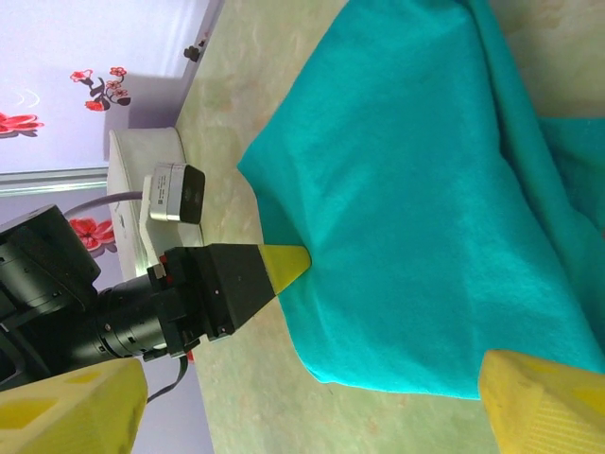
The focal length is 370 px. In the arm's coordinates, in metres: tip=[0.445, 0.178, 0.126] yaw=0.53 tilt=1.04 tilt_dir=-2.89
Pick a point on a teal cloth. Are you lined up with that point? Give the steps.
Teal cloth: pixel (444, 208)
Spot straight below the gripper: (514, 295)
Gap right in the picture ≈ -0.035 m
Gap up in the picture ≈ 0.030 m
Picture right, in the arm's axes = (cos(yaw), sin(yaw)) = (cos(0.53), sin(0.53)) = (0.863, 0.506)
Picture up, in the arm's axes = (-sin(yaw), cos(yaw)) = (-0.506, 0.863)
Move = gap right * picture right + gap up * picture up = -0.035 * (0.863, 0.506) + 0.030 * (-0.506, 0.863) = (-0.045, 0.008) m
Goal = tip + move = (0.445, 0.178) + (-0.045, 0.008) = (0.400, 0.186) m
Length of the move = sqrt((-0.045)^2 + 0.008^2) = 0.046 m
Lined up (within 0.02 m)? 0.046 >= 0.02, so no
